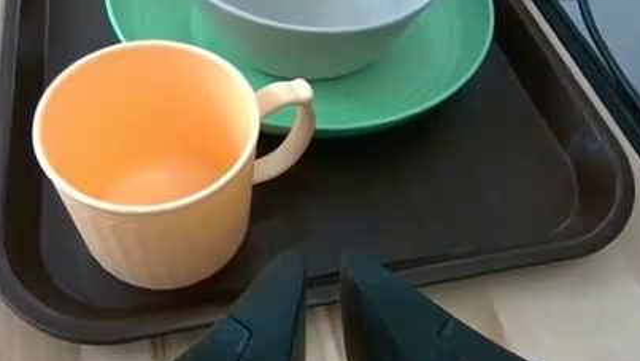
How far ahead, along the approach direction, is the cup at pixel x=151, y=159 from the gripper fingers? Give it in centimetres.
about 15.3 centimetres
Tell me which way, left or right, the TCP should go for the cup at pixel x=151, y=159.
left
